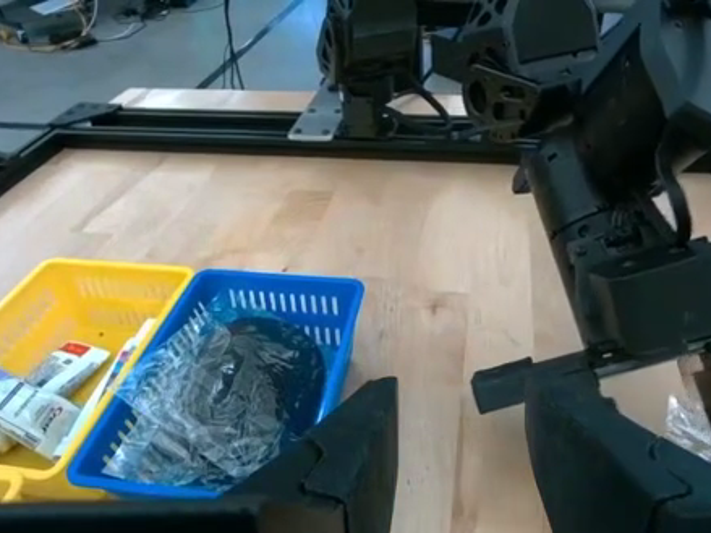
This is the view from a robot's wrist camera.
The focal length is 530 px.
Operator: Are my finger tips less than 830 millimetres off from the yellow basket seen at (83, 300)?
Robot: Yes
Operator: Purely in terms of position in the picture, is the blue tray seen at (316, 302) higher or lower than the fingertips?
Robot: Higher
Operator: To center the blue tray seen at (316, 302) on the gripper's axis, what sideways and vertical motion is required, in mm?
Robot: Left: 70 millimetres, then down: 62 millimetres
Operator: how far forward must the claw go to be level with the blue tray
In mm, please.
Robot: 216 millimetres
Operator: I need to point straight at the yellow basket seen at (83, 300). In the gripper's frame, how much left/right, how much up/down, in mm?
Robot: Left: 241 millimetres, then down: 72 millimetres
